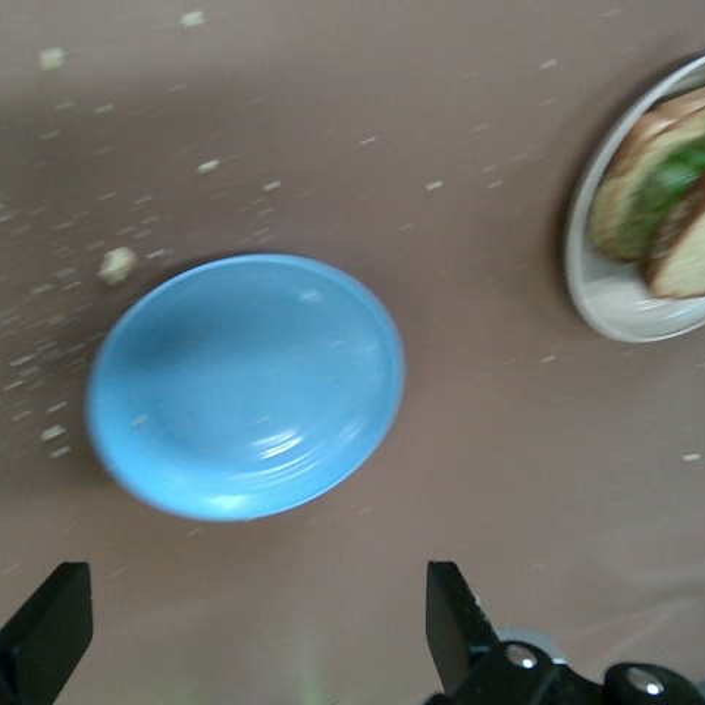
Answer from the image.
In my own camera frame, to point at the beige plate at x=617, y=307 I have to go up.
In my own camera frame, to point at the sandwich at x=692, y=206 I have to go up.
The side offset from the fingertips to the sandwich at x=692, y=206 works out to 235 mm to the right.
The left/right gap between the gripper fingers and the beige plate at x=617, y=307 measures 244 mm to the right.
